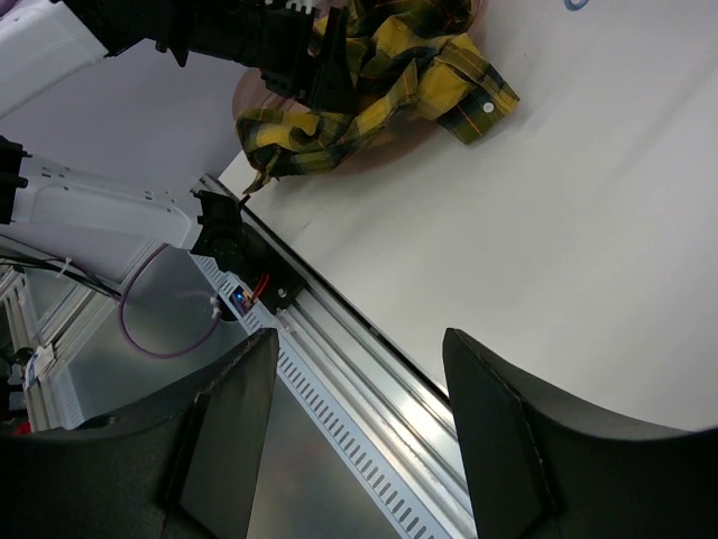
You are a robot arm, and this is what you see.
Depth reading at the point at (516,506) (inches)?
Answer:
Around 3.1 inches
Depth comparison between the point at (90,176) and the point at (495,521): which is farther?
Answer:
The point at (90,176)
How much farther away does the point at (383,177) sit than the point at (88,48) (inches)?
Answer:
Around 11.3 inches
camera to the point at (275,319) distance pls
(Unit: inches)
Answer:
Around 25.4 inches
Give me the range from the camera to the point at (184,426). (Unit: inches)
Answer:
Around 2.9 inches
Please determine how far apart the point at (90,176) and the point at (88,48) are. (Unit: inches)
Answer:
Around 6.5 inches
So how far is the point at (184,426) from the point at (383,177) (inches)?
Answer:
Around 24.0 inches
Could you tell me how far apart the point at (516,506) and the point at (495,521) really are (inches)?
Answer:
Around 0.6 inches
